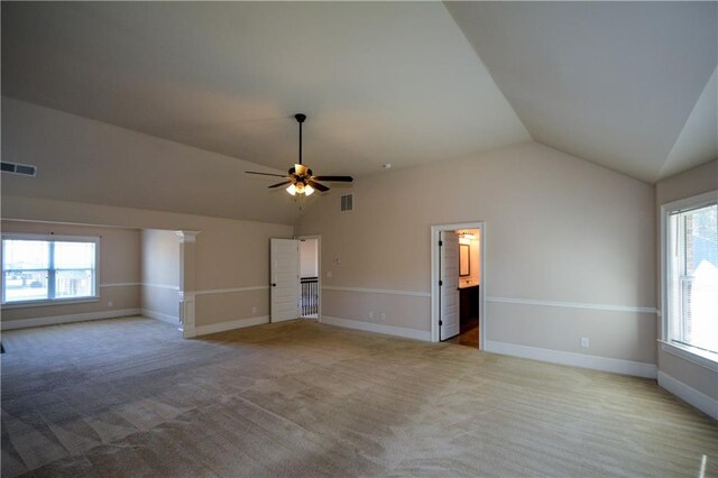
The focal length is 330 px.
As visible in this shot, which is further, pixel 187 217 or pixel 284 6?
pixel 187 217

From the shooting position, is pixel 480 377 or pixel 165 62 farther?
pixel 480 377

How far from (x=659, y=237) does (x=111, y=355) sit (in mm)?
7988

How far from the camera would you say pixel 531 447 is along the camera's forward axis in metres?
2.74

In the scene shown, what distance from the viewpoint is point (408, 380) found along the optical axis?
4195 millimetres

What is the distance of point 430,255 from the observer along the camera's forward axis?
20.1 feet

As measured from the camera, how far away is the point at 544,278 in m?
4.94

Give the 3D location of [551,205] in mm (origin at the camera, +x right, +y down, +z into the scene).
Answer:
(2825, -486, 4891)

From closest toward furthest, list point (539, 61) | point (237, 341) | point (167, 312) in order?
1. point (539, 61)
2. point (237, 341)
3. point (167, 312)

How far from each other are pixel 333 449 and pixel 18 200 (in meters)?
5.53

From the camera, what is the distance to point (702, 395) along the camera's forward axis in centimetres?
326

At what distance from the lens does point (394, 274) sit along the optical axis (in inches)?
260

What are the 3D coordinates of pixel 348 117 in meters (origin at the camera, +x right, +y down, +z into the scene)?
(-0.13, -1.48, 4.06)

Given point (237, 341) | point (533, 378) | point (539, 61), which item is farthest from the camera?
point (237, 341)

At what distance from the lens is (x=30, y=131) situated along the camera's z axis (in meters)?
3.94

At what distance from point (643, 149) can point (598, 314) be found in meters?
2.28

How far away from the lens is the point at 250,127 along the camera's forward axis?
433 centimetres

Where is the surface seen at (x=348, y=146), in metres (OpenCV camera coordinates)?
(-0.16, -1.42, 5.12)

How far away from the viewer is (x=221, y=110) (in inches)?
151

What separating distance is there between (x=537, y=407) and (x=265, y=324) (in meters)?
5.84

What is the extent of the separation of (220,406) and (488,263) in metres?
4.28

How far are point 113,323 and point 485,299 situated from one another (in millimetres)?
8280

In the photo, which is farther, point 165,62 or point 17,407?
point 17,407
